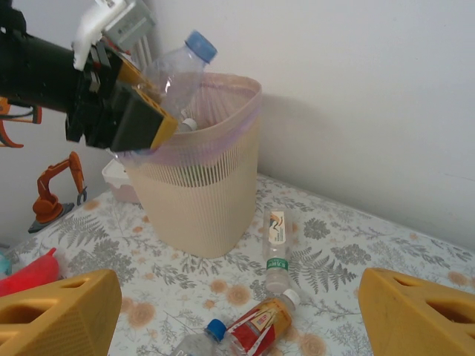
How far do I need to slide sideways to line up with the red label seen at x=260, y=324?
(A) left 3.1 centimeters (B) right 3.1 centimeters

(B)

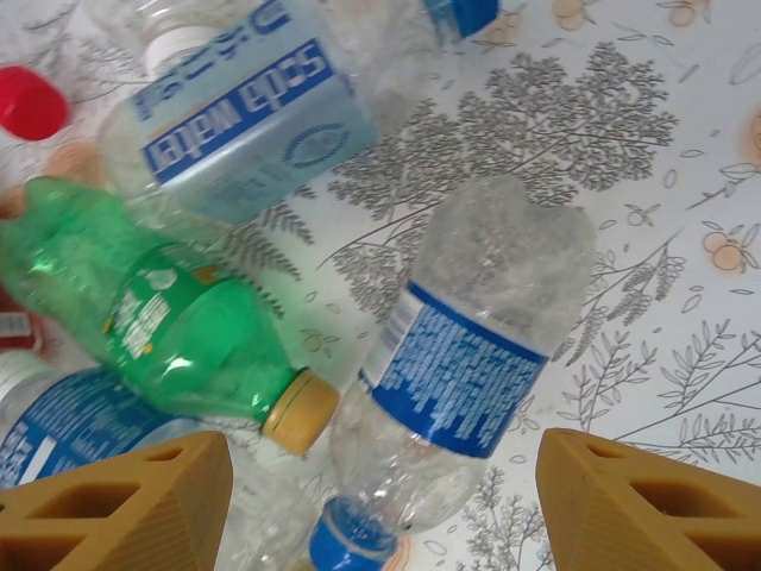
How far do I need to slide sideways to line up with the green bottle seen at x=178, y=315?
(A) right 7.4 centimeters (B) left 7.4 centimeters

(B)

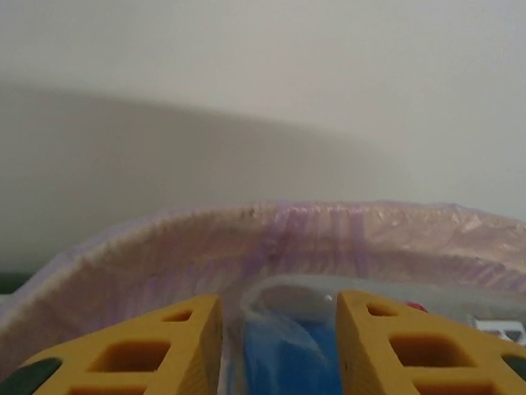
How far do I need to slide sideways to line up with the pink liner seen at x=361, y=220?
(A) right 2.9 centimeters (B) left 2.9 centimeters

(A)

